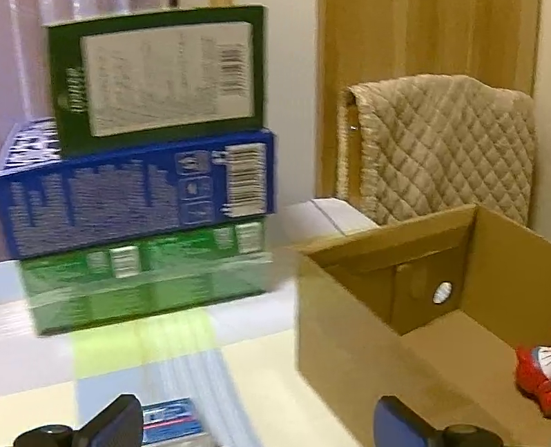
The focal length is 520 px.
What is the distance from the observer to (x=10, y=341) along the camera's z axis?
494 millimetres

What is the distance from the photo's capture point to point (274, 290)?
590 millimetres

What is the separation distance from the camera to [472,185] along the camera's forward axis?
2.808 feet

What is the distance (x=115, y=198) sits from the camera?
1.551 ft

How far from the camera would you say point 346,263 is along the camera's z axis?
0.433 metres

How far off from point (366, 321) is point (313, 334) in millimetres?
89

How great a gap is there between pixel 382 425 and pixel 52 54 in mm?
405

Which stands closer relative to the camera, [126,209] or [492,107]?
[126,209]

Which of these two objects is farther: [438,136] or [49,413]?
[438,136]

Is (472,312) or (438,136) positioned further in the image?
(438,136)

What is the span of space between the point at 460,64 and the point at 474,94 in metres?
0.067

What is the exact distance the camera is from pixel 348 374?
37.4 cm

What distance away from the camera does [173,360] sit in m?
0.477

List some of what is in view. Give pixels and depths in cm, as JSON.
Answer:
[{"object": "small blue packet", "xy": [172, 421], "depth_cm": 36.1}, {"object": "quilted cover", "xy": [445, 145], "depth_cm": 80.9}]

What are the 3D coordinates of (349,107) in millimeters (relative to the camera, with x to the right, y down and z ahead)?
(111, -175, 757)

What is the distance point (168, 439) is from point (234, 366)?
13.7 cm

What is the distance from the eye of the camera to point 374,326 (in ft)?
1.067

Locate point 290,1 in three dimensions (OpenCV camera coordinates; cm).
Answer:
(2.5, -35.7, 77.2)
